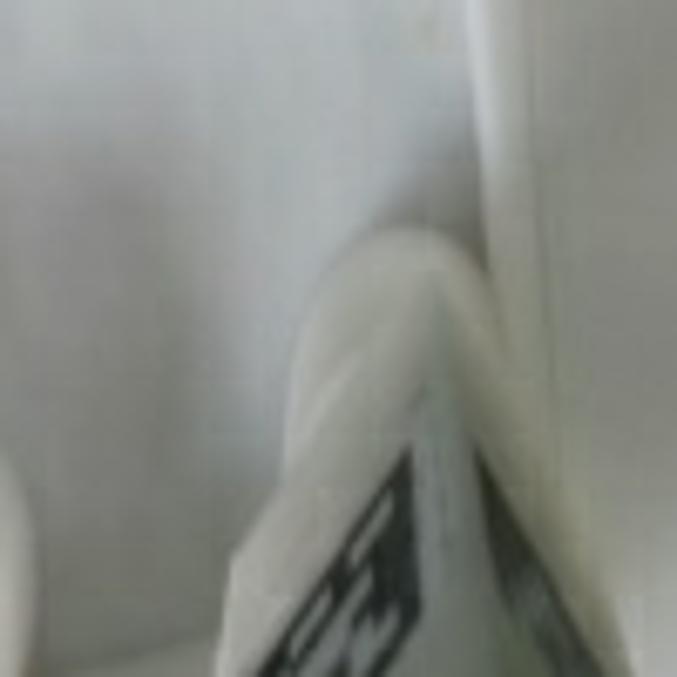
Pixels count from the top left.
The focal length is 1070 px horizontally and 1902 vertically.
Relative to pixel (301, 497), pixel (118, 490) is further back by 0.04 meters.
Of pixel (220, 253) and pixel (551, 314), the more remote from the camera is pixel (220, 253).
The depth of pixel (429, 653) is 0.08 meters.
The straight-line distance between pixel (301, 497) and pixel (220, 253) is 0.04 meters.
Straight-line distance, pixel (429, 653) to pixel (118, 267): 0.08 meters.
In this image, the depth of pixel (118, 267) is roughly 0.15 meters.
Straight-line distance, pixel (551, 314) to pixel (409, 30): 0.04 meters.
From where the picture was taken, pixel (409, 30) is about 0.14 meters away.
